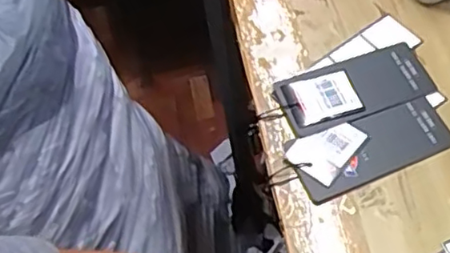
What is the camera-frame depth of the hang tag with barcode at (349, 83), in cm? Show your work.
Opposite edges: (283, 111), (423, 66)
Actual size across the view ≈ 10.5 cm
Apparent size = √((423 - 283)² + (111 - 66)²) = 147 px
Focal length ≈ 600 px
Depth = focal length · actual size / apparent size = 600 · 10.5 / 147 = 42.9 cm
